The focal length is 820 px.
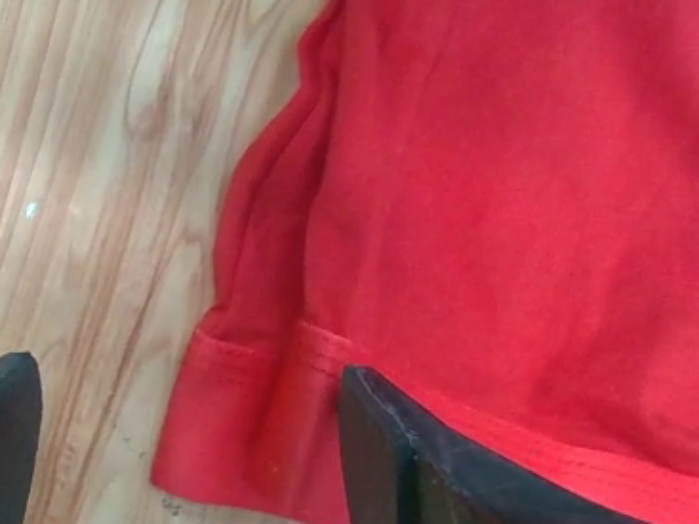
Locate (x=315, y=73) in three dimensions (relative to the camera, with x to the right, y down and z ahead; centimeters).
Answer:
(-0.8, -4.0, 17.7)

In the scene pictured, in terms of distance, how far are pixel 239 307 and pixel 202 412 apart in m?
0.023

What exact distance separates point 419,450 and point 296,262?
0.081 metres

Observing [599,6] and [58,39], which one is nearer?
[58,39]

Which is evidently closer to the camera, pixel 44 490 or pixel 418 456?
pixel 418 456

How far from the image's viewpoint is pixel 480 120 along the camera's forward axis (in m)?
0.188

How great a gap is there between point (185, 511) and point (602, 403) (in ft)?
0.323

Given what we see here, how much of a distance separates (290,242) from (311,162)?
0.059 feet

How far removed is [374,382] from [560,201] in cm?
8.7

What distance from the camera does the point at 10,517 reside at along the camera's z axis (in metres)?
0.121

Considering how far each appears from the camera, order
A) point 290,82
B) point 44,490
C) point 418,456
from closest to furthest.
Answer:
1. point 418,456
2. point 44,490
3. point 290,82

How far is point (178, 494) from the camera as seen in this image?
170 millimetres

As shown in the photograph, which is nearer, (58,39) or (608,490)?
(58,39)

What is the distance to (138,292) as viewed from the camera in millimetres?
170

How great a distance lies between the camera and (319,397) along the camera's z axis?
0.556 ft

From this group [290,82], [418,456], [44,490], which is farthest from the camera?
[290,82]

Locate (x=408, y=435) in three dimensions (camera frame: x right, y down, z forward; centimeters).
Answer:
(0.7, 2.2, 10.5)

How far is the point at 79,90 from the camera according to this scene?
16.4 centimetres

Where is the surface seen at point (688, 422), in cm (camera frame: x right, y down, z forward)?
(7.8, 3.8, 20.4)

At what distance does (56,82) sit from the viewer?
162 mm

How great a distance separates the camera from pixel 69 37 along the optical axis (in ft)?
0.535

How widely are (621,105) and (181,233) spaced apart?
10.8cm

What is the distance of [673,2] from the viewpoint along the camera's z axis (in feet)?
0.678
